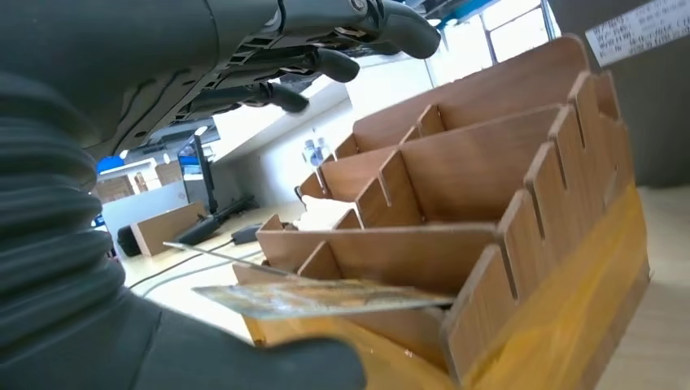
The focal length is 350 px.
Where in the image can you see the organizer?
(488, 162)

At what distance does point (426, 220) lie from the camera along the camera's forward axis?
0.226 meters

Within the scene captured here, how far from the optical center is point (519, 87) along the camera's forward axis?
196 millimetres
